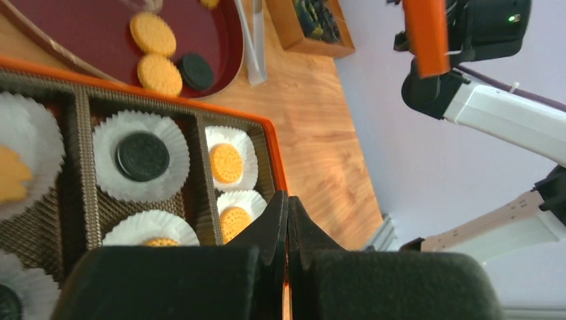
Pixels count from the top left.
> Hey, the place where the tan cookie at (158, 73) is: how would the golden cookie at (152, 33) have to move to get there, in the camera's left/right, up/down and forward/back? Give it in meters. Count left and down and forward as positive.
[-0.010, +0.045, -0.006]
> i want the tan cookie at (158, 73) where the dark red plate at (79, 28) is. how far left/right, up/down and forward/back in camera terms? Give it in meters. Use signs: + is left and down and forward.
[+0.052, -0.027, -0.043]
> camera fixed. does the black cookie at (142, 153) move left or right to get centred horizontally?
right
